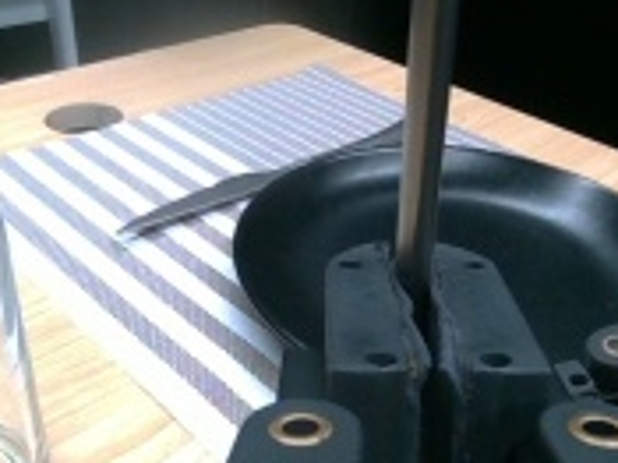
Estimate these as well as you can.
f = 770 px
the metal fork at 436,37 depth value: 3.3 inches
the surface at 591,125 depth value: 53.1 inches
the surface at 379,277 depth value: 4.1 inches
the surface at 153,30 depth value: 96.0 inches
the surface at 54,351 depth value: 12.4 inches
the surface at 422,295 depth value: 3.9 inches
